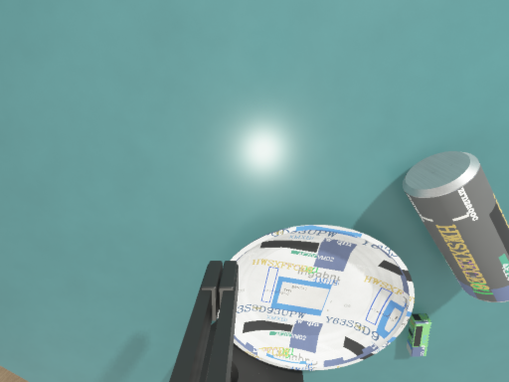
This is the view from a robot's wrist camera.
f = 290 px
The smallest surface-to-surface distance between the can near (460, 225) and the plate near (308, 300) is 1.2 inches.
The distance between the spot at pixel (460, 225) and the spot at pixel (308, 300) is 6.7 inches.
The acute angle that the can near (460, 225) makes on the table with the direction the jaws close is 53°.
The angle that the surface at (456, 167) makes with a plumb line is 0°.
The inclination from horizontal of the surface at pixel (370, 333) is 33°.
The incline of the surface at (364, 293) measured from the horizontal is 0°.
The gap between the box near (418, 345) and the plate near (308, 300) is 0.9 inches.
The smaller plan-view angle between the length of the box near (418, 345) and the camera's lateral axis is 82°.
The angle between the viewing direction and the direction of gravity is 26°.
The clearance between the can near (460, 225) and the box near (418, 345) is 2.5 inches.
